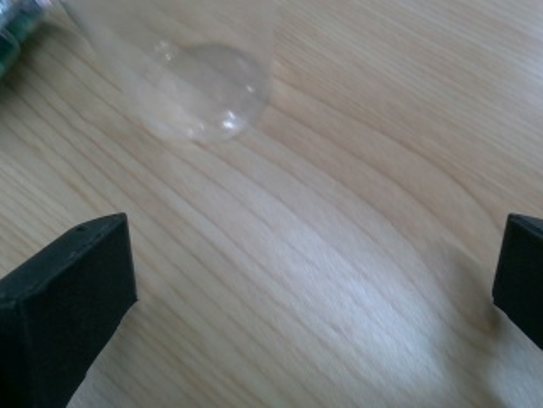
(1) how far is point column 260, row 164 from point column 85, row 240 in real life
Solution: ~0.061 metres
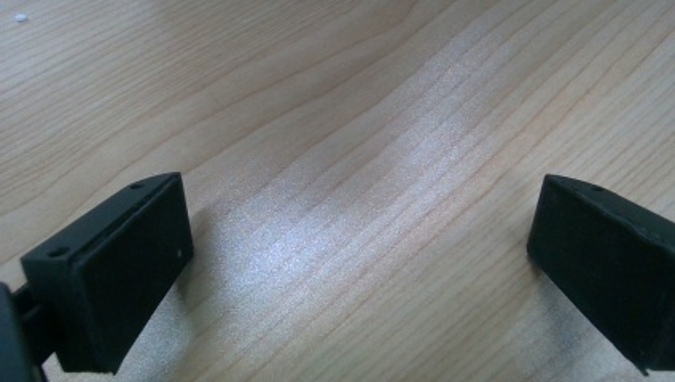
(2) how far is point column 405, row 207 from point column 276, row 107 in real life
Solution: ~0.056 metres
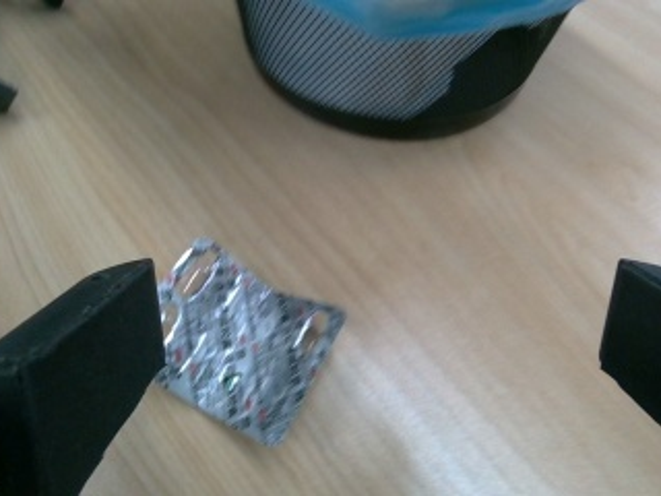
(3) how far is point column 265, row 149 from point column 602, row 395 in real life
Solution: ~0.202 metres
